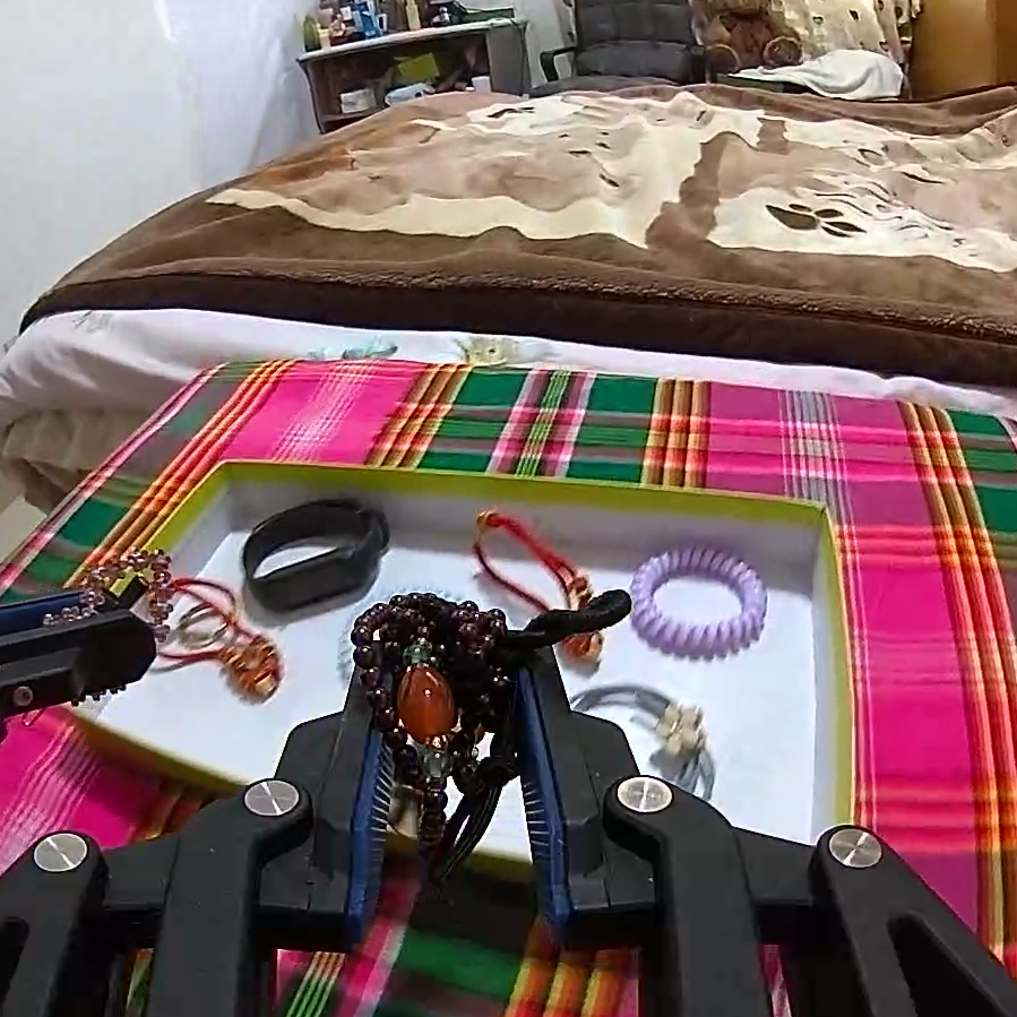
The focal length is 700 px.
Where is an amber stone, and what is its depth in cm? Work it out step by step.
Pixel: (427, 710)
Edge pixels: (425, 665), (425, 742)
Apparent span = 742 - 665 = 77 px
True span ≈ 1.2 cm
Distance = focal length * true span / apparent span = 700 * 1.2 / 77 = 10.9 cm
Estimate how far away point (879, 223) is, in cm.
73.0
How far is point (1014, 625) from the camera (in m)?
0.209
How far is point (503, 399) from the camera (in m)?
0.390
